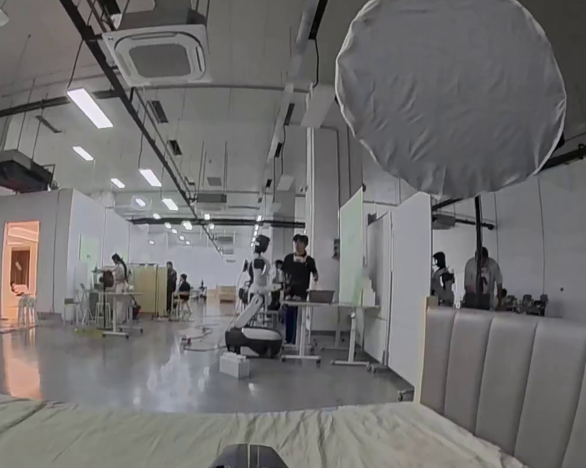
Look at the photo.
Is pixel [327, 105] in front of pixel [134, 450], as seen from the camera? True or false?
false
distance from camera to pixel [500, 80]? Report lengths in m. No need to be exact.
around 0.9 m
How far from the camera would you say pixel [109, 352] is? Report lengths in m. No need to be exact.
around 3.8 m
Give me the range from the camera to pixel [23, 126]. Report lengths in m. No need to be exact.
around 5.6 m
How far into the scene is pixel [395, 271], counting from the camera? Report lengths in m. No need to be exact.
around 3.5 m
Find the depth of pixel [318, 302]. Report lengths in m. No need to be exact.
around 4.1 m
